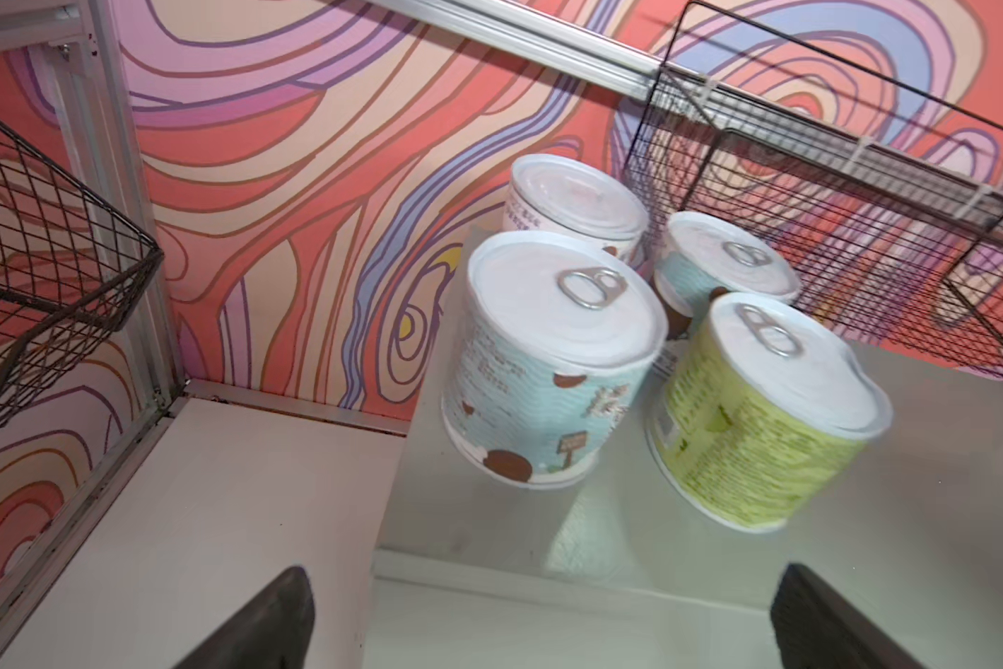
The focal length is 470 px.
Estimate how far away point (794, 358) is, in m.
0.190
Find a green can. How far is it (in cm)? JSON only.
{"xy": [768, 411], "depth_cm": 16.8}
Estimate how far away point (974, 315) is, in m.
0.549
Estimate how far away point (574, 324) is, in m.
0.162
